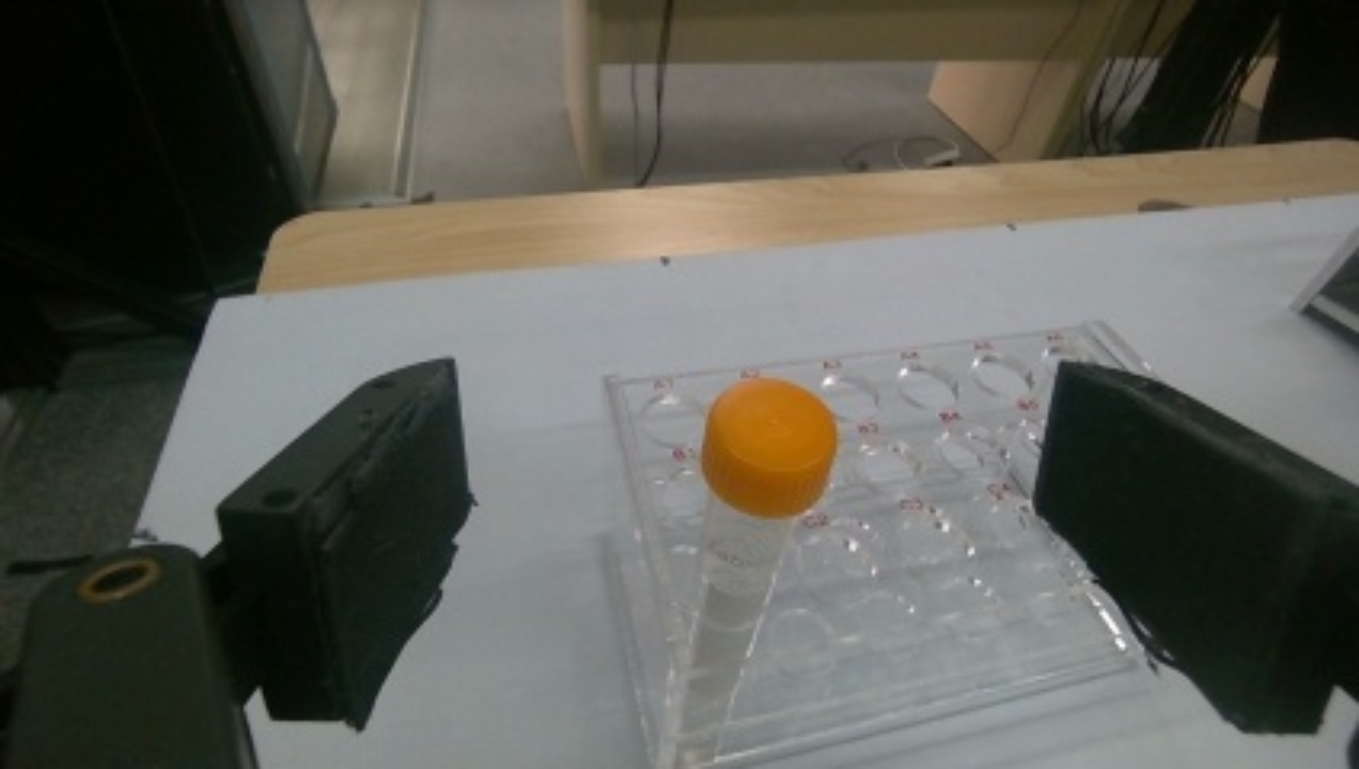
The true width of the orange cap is 2cm.
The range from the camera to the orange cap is 11cm.
